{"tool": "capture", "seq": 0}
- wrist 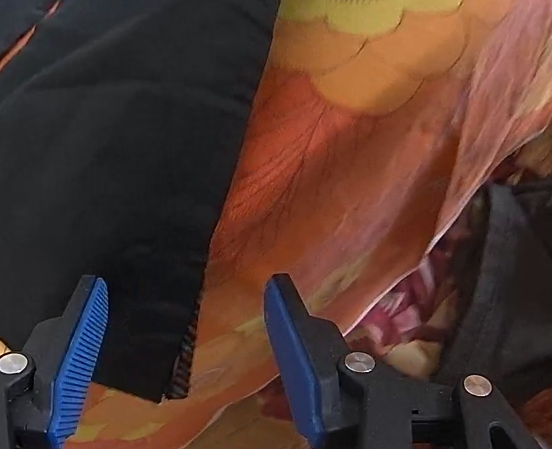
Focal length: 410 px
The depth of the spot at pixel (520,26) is 16.0 cm.
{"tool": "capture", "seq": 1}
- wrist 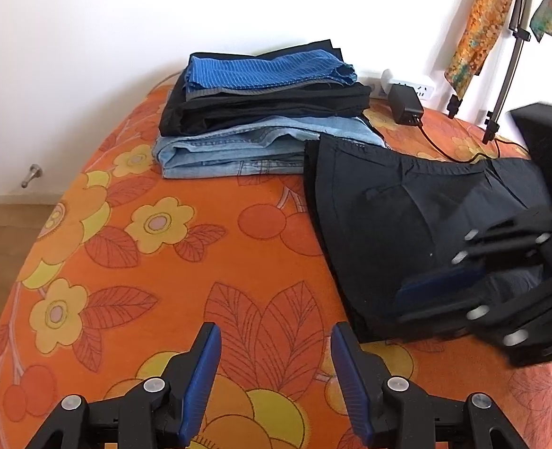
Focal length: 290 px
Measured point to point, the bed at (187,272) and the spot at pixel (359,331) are 13.3 cm apart.
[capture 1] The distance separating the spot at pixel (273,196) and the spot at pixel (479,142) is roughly 44.0 cm.
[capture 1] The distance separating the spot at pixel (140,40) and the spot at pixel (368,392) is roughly 57.6 cm.
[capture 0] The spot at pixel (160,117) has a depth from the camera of 13.7 cm.
